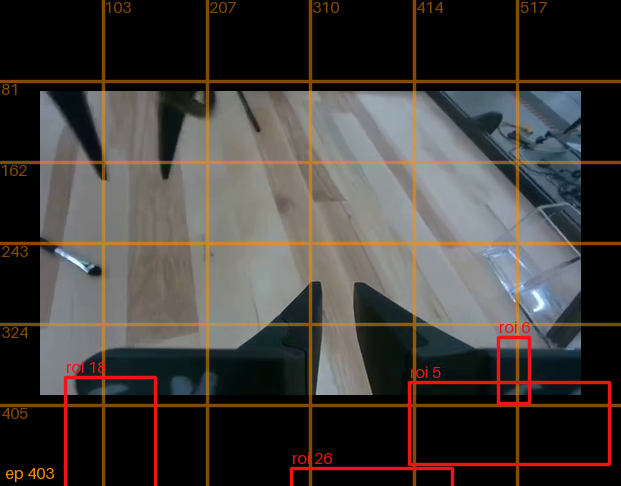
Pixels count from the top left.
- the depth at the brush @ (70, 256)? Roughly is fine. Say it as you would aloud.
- twenty centimetres
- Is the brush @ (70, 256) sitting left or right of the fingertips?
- left
